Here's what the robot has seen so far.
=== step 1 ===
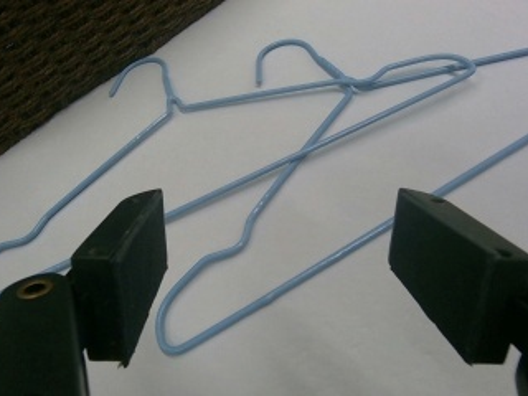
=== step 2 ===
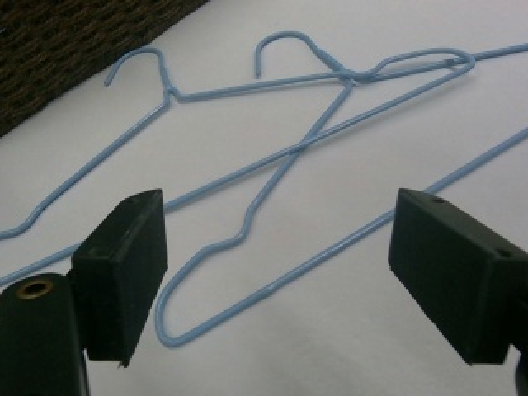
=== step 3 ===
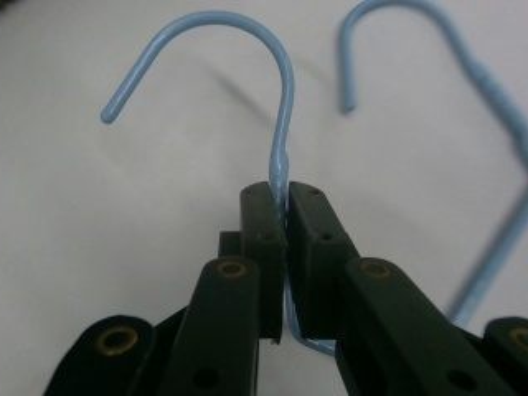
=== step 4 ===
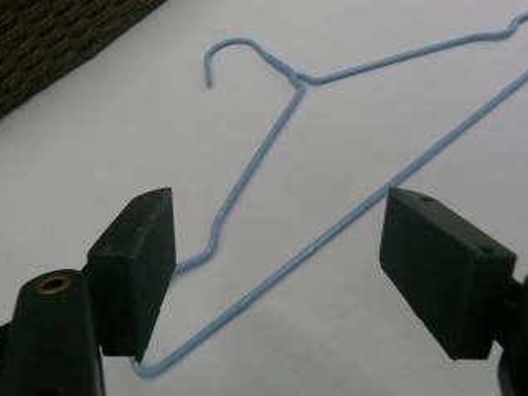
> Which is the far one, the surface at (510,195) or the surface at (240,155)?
the surface at (240,155)
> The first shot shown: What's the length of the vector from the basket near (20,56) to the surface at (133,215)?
29.0 centimeters
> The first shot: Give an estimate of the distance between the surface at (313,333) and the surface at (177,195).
12.9 centimeters
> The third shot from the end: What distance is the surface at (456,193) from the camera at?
21.1 centimeters
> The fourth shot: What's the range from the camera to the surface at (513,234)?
19.4 centimeters
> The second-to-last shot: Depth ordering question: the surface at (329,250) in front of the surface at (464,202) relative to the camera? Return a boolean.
true
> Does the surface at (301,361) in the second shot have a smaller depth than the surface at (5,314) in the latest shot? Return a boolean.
true
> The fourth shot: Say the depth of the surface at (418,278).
8.8 centimeters
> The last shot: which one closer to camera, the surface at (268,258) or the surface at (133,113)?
the surface at (268,258)
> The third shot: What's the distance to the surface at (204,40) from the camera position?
15.1 centimeters
